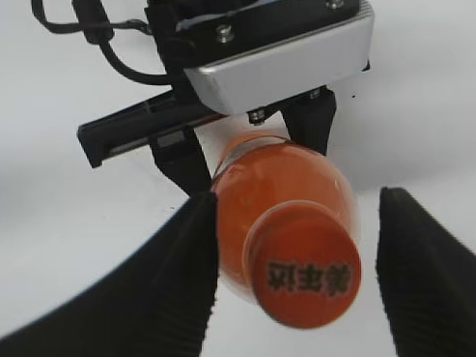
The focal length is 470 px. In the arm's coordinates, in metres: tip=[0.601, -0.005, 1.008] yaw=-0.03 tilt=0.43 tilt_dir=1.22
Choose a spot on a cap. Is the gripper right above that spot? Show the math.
Cap: at (302, 269)
Spot straight below the gripper: (301, 227)
Error right in the picture ~ -0.001 m
Error up in the picture ~ -0.009 m
Picture right, in the arm's axes = (cos(yaw), sin(yaw)) = (cos(-0.03), sin(-0.03)) = (1.000, -0.030)
Picture up, in the arm's axes = (-sin(yaw), cos(yaw)) = (0.030, 1.000)
Move = error right * picture right + error up * picture up = -0.001 * (1.000, -0.030) + (-0.009) * (0.030, 1.000) = (-0.001, -0.009) m
Goal = tip + move = (0.601, -0.005) + (-0.001, -0.009) = (0.600, -0.014) m
Length of the move = sqrt((-0.001)**2 + (-0.009)**2) = 0.009 m
Lined up (within 0.02 m)? 0.009 < 0.02, so yes
